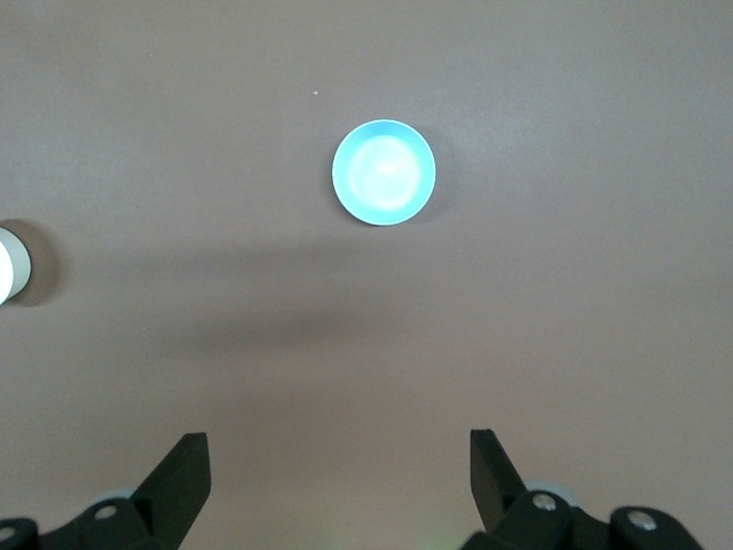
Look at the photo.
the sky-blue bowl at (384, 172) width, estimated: 4.9 in.
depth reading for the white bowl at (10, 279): 21.2 in.
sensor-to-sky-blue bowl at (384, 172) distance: 21.6 in.
